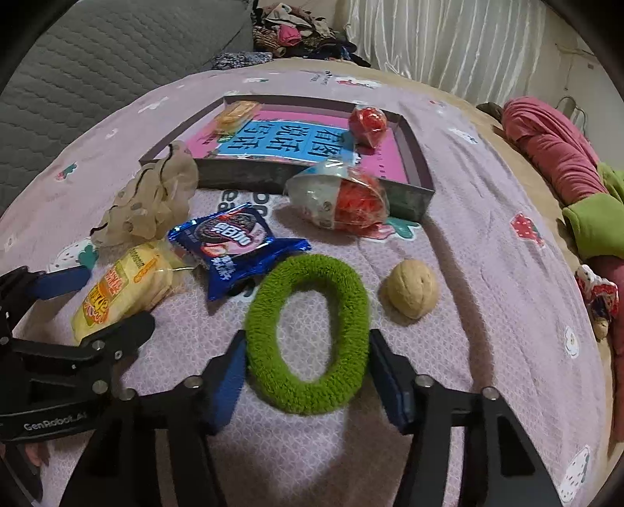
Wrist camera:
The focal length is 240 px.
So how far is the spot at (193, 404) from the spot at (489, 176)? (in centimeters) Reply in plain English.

The 3D distance between the spot at (193, 404) and the spot at (489, 176) comes to 43.4 centimeters.

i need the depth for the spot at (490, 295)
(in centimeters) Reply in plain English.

The depth of the spot at (490, 295) is 14.6 centimeters.

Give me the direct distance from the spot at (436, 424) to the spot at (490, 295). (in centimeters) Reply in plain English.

The estimated distance from the spot at (490, 295) to the spot at (436, 424) is 14.1 centimeters.

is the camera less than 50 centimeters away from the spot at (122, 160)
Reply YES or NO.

YES.

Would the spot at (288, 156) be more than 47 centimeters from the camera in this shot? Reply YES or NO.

NO.

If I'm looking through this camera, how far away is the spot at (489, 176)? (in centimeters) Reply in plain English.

The range from the camera to the spot at (489, 176) is 27.8 centimeters.

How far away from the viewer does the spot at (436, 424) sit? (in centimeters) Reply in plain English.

The range from the camera to the spot at (436, 424) is 5.2 centimeters.

